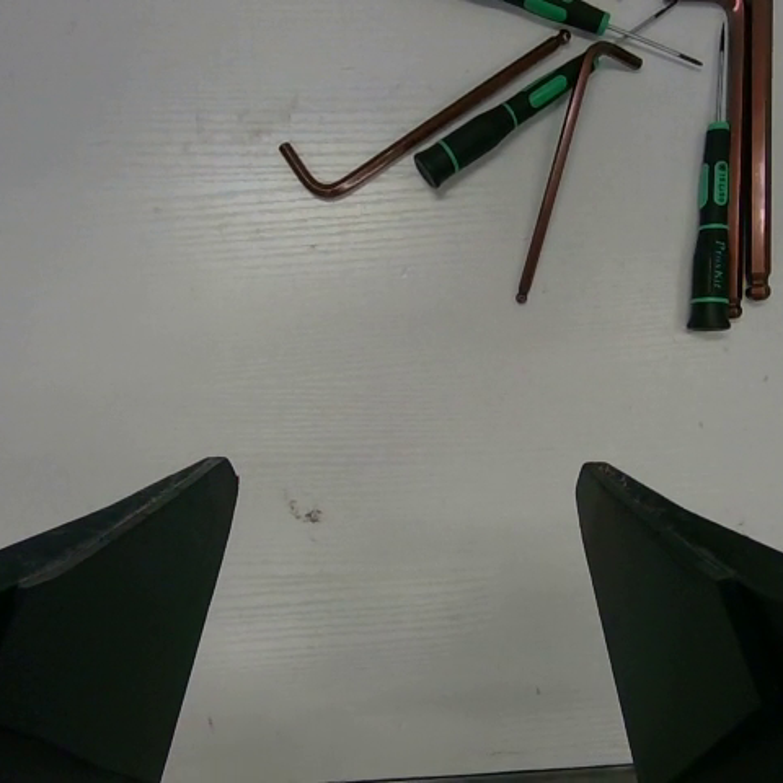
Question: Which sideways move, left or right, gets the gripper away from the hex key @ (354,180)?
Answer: right

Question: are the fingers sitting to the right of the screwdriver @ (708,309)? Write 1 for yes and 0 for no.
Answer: 0

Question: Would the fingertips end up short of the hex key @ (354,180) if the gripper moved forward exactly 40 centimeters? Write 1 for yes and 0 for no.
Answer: 0

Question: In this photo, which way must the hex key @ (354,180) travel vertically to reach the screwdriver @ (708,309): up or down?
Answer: down

